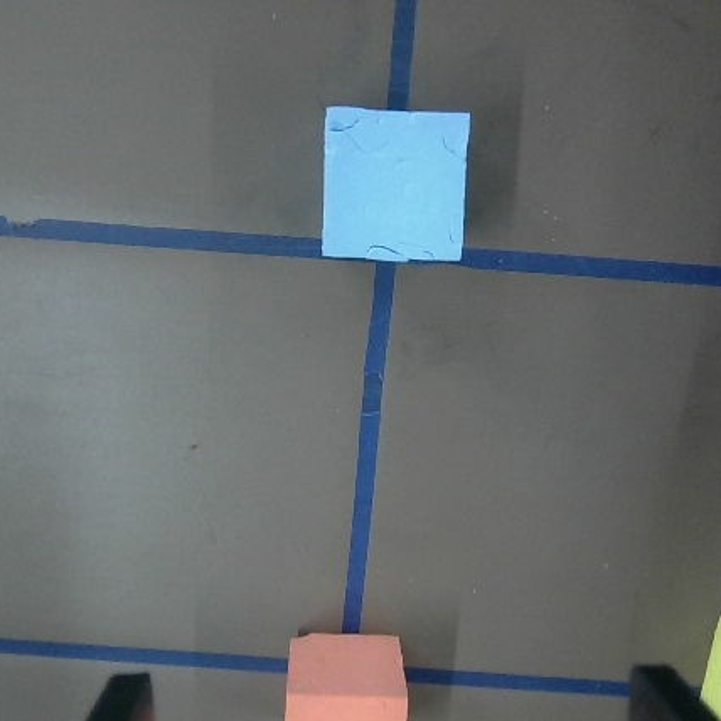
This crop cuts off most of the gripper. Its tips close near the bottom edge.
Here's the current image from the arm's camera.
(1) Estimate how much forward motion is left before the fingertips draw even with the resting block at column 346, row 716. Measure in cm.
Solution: Along where the gripper points, the separation between its tips and the resting block at column 346, row 716 is 21.9 cm.
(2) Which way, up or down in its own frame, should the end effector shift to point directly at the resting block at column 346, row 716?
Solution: In the gripper's frame, pointing straight at the resting block at column 346, row 716 requires the gripper to move down.
